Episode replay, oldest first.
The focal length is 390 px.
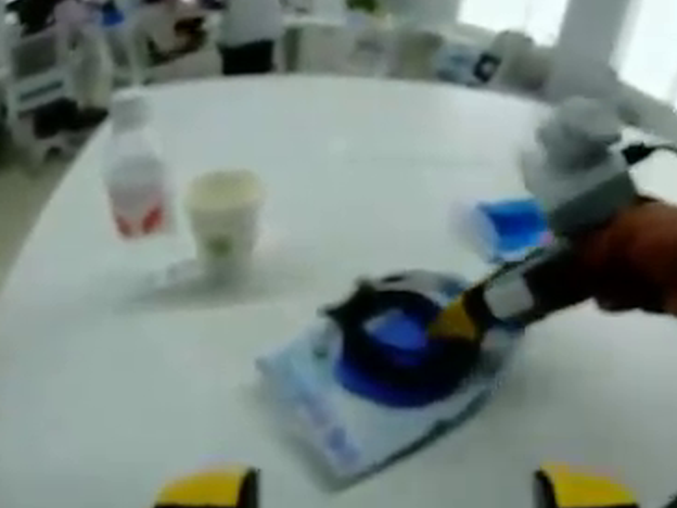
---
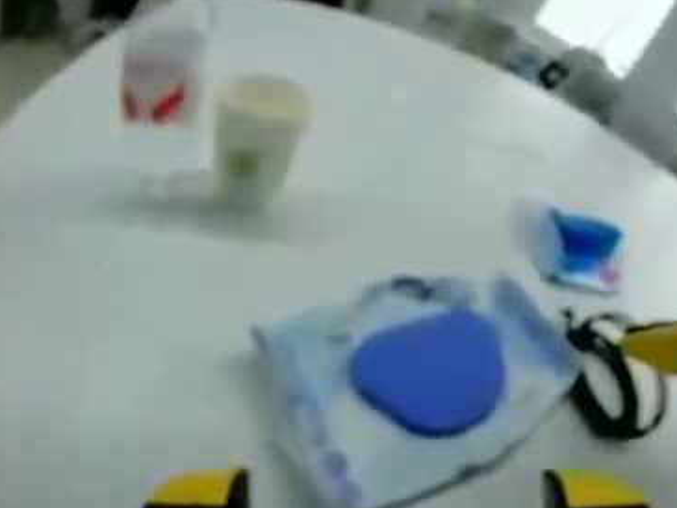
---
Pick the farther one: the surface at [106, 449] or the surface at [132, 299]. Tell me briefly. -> The surface at [132, 299], I'd say.
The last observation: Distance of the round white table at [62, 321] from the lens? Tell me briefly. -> Close to 0.17 meters.
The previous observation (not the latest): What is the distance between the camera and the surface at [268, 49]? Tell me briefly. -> Close to 2.41 meters.
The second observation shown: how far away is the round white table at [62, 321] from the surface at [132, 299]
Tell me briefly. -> Straight line: 0.04 meters.
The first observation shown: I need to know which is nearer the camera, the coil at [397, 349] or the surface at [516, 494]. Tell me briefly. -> The surface at [516, 494] is closer.
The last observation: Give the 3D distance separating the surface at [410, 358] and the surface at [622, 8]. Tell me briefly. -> Looks like 4.07 meters.
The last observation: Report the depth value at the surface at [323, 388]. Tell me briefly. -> That's 0.18 meters.
